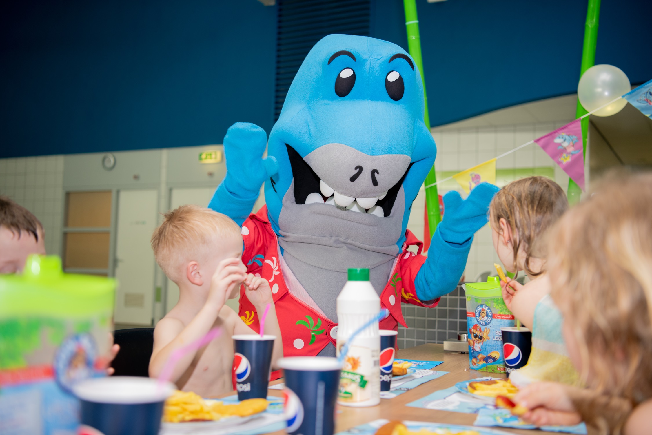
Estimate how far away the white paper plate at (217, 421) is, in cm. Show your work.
Endpoints: (164, 410), (266, 409)
Real size ≈ 13.4 cm
Apparent size = √((266 - 164)² + (410 - 409)²) = 102 px
Focal length ≈ 520 px
Distance from the camera = focal length × real size / apparent size = 520 × 13.4 / 102 = 68.3 cm
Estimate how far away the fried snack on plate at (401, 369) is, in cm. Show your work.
Endpoints: (392, 364), (411, 364)
Real size ≈ 4.0 cm
Apparent size = 411 - 392 = 19 px
Distance from the camera = focal length × real size / apparent size = 520 × 4.0 / 19 = 109.5 cm
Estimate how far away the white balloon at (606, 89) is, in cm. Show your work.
Endpoints: (577, 89), (631, 89)
Real size ≈ 27.5 cm
Apparent size = 631 - 577 = 54 px
Distance from the camera = focal length × real size / apparent size = 520 × 27.5 / 54 = 264.8 cm
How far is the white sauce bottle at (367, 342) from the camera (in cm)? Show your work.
Endpoints: (358, 268), (358, 406)
Real size ≈ 21.2 cm
Apparent size = 406 - 268 = 138 px
Distance from the camera = focal length × real size / apparent size = 520 × 21.2 / 138 = 79.9 cm
